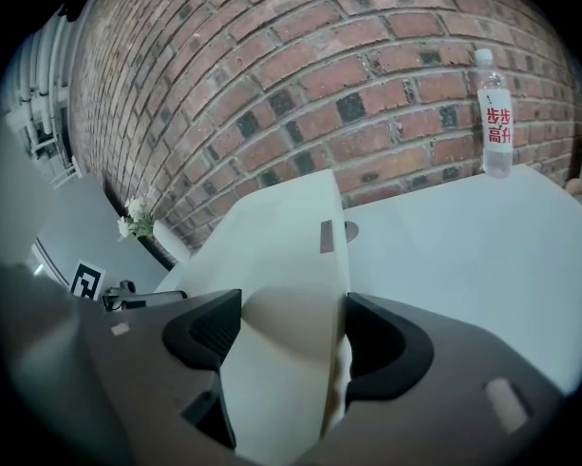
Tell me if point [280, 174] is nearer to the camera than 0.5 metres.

yes

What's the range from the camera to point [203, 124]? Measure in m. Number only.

0.24

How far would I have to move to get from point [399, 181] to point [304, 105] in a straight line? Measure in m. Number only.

0.23

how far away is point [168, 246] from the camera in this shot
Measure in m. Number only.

0.48

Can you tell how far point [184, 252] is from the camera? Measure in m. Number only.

0.53

